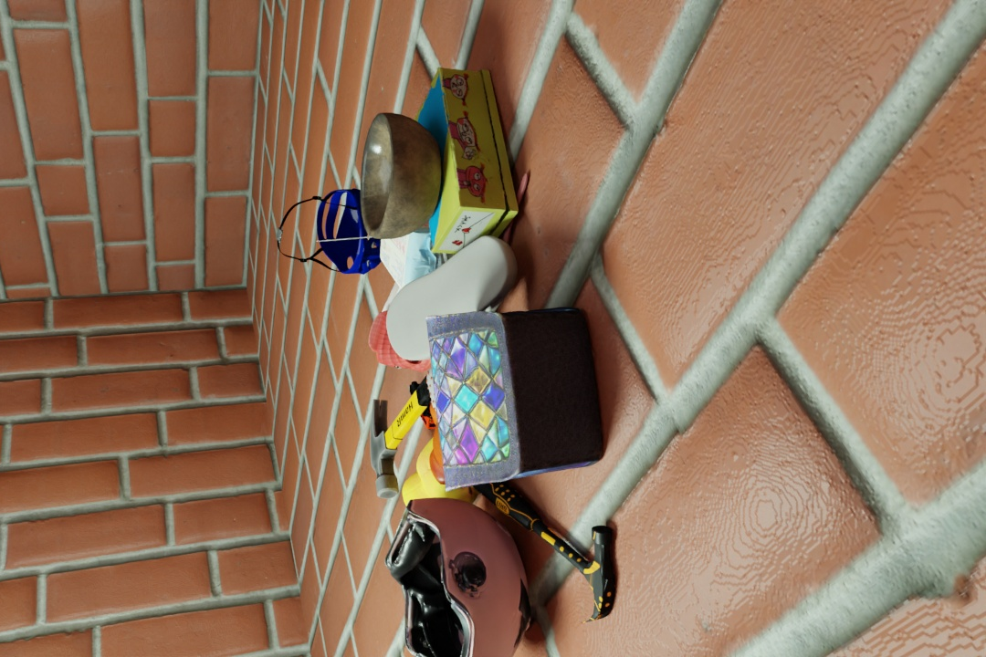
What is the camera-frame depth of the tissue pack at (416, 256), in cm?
128.4
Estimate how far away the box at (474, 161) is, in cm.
109.6
